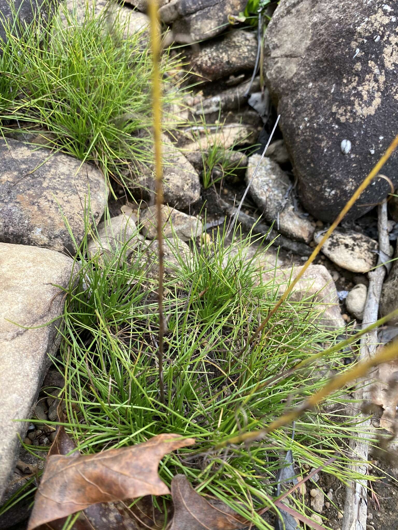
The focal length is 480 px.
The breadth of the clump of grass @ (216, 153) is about 0.068 meters.
